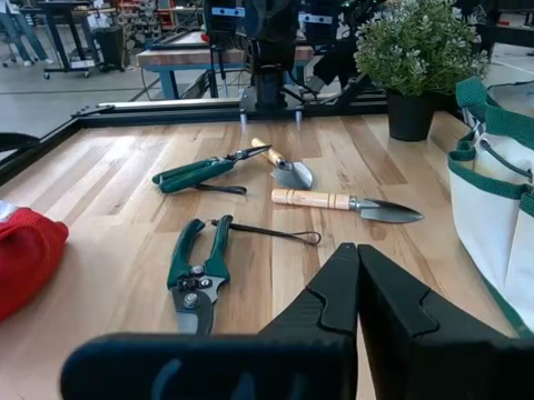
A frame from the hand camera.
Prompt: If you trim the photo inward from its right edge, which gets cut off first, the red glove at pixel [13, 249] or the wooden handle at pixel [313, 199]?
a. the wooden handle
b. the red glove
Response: a

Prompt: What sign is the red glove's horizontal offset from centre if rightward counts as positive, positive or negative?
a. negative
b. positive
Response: a

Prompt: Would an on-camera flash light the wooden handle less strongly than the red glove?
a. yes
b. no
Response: a

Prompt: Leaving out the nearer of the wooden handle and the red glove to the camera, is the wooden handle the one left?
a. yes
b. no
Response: a

